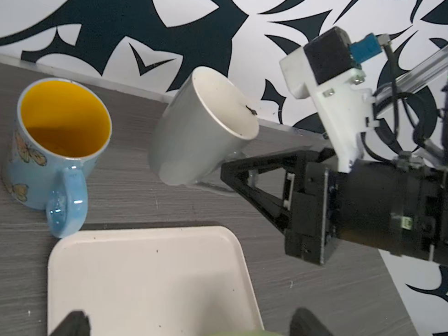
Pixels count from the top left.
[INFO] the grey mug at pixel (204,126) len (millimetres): 113
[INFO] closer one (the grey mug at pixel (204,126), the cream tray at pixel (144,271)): grey mug
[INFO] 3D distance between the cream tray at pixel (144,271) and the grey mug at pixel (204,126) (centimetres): 20.5
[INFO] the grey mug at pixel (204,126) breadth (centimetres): 6.7
